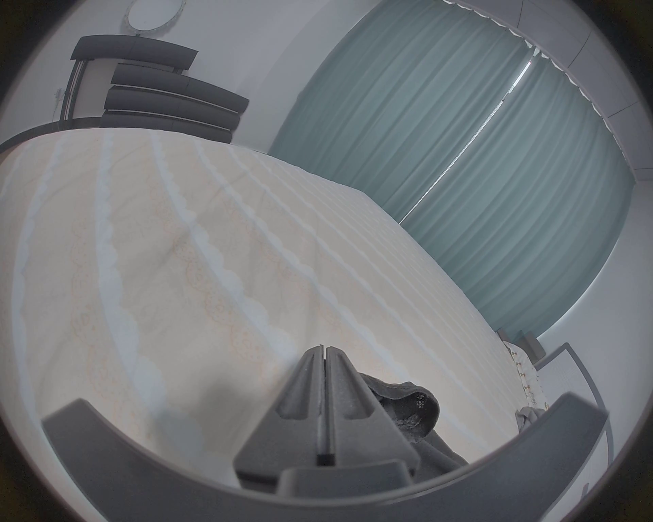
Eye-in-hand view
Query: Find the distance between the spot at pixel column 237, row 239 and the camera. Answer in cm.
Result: Around 16cm.
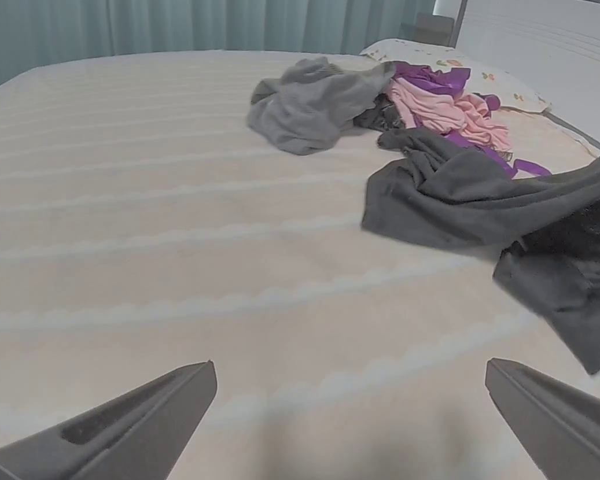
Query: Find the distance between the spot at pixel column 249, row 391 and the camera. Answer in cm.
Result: Around 17cm.
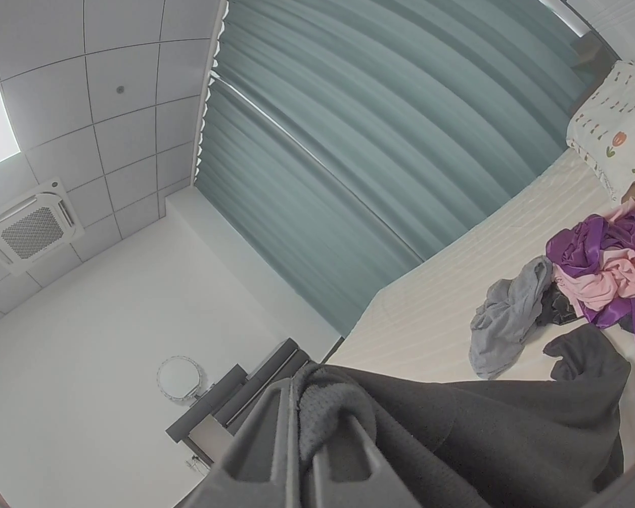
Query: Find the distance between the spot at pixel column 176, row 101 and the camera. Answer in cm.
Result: Around 207cm.
